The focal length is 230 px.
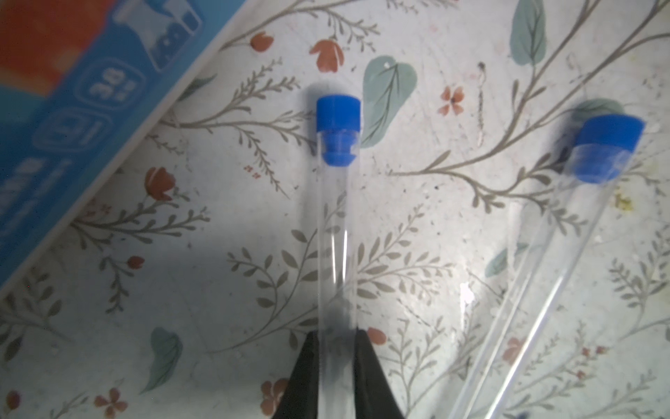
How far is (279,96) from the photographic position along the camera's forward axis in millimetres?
87

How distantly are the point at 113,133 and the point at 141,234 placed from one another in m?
0.040

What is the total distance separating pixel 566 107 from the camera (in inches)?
3.62

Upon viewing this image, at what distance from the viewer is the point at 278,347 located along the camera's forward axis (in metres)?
0.097

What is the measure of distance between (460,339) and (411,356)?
0.022 metres

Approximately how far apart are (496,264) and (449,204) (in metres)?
0.031

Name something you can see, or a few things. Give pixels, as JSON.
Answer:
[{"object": "clear blue-capped test tube", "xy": [337, 217]}]

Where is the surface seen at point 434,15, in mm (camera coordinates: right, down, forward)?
(37, -67, 87)

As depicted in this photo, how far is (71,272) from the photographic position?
0.091m

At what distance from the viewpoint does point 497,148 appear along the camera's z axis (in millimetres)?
93

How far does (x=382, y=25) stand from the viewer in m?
0.086

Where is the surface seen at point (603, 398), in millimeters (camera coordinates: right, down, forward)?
(121, 80, 106)

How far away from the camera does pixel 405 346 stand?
0.326 feet

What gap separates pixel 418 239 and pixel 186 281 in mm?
94

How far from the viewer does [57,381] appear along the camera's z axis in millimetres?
95
